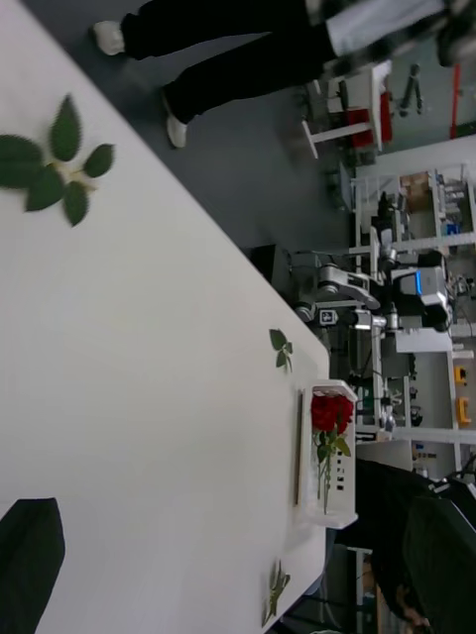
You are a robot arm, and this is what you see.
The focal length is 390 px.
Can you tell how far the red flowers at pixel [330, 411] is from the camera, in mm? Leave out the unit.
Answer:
1022
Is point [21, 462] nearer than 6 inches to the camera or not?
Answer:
No.
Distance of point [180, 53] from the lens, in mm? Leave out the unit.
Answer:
2051
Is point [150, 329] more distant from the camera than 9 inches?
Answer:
Yes.
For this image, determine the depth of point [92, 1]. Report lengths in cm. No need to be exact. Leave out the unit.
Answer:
148
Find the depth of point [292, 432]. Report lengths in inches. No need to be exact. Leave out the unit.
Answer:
40
